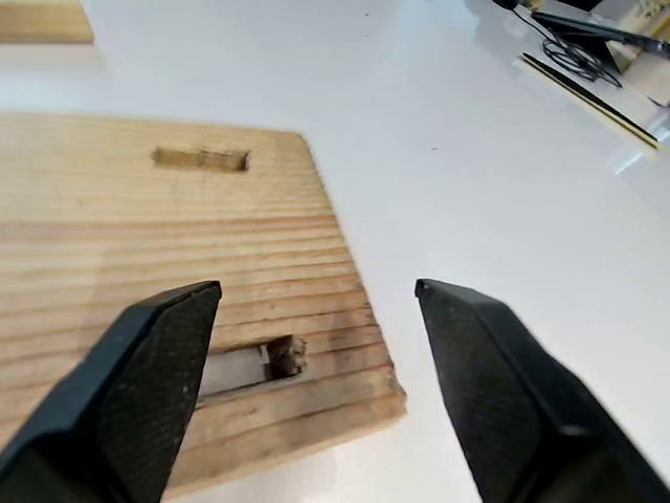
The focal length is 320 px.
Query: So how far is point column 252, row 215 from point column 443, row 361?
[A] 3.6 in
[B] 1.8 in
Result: [A] 3.6 in
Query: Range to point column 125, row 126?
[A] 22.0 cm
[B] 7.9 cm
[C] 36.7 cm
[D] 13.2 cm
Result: [D] 13.2 cm
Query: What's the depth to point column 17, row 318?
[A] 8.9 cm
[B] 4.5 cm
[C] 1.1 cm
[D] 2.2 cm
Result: [A] 8.9 cm
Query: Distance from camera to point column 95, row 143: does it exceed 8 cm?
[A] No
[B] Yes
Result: [B] Yes
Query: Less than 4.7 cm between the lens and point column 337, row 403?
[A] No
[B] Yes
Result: [A] No
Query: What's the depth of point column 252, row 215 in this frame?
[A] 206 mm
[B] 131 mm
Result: [B] 131 mm
